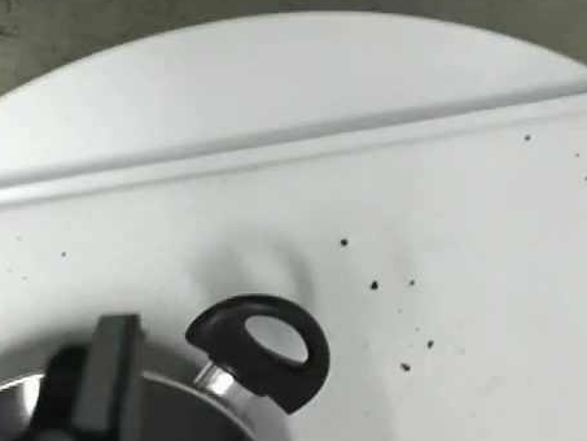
- Which is nearer to us in this shot, the surface at (328, 103) or the pot located at (241, 357)?
- The pot located at (241, 357).
- In terms of distance from the camera, by what margin does the surface at (156, 209) exceed the surface at (14, 404)? (in inches)
- ~4.0 inches.
- What's the depth of the lid located at (200, 440) in this frame? (in inches)
- ~21.8 inches.
- The surface at (328, 103) to the pot located at (241, 357), how far? (in inches)
- ~7.5 inches.
- dist the lid located at (200, 440) to the surface at (156, 209)? (in inches)
- ~6.2 inches.
- For this image, is the surface at (266, 184) less than 51 inches away from the camera? Write 1 for yes and 0 for no.
- 1
